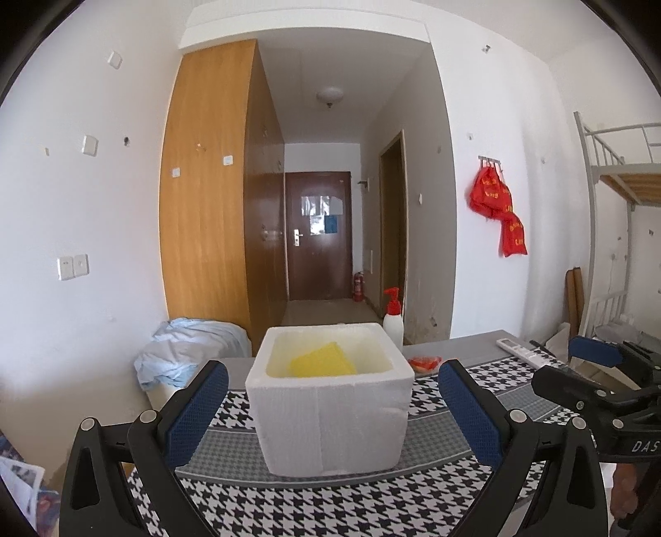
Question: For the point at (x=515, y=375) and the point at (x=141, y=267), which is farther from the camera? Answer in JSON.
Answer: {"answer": "point at (x=141, y=267)"}

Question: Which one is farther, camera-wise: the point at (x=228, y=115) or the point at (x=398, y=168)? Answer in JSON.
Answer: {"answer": "point at (x=398, y=168)"}

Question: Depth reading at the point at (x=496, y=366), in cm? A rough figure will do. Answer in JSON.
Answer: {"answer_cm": 51}

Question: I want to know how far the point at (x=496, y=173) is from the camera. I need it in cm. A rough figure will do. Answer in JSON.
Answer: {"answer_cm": 127}

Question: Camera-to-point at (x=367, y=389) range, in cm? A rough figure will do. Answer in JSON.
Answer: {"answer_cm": 24}

